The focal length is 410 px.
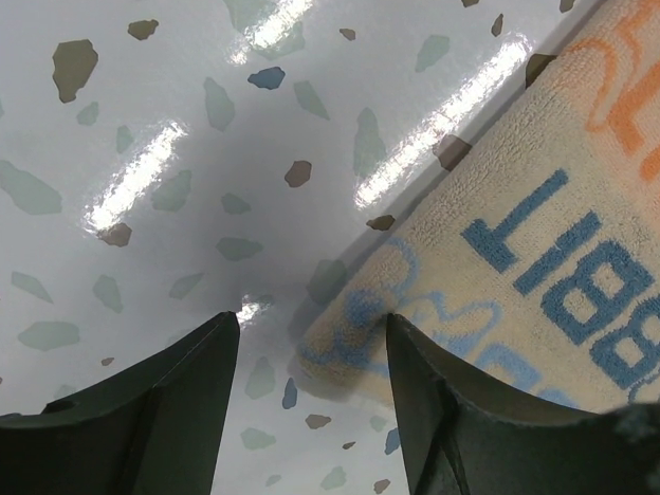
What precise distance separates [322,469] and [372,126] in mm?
155

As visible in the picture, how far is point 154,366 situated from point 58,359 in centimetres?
8.8

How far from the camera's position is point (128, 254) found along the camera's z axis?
0.470 ft

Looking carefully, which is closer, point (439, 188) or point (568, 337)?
point (439, 188)

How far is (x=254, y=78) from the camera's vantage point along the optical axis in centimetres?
13.0

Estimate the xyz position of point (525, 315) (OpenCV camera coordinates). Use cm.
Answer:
(8.1, 2.8, 16.8)

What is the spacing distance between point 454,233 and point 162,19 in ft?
0.38

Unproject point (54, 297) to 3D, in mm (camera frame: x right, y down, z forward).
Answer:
(-98, 18, 145)

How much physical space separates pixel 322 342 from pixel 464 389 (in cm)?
8.1

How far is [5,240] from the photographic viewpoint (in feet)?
0.45

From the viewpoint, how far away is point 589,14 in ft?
0.45

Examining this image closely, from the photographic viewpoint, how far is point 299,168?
141 millimetres

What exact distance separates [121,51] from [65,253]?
0.226ft

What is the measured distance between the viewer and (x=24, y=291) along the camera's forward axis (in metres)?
0.14

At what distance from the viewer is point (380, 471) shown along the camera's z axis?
0.20m

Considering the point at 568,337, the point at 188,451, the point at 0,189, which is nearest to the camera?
the point at 188,451

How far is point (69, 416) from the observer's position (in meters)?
0.06

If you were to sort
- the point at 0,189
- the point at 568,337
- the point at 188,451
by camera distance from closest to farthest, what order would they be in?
the point at 188,451 → the point at 0,189 → the point at 568,337

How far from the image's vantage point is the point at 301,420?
180 millimetres

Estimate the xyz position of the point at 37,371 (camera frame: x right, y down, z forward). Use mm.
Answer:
(-110, 47, 154)

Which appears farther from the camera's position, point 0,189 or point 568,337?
point 568,337

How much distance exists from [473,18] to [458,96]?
24 mm

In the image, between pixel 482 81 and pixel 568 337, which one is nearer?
pixel 482 81
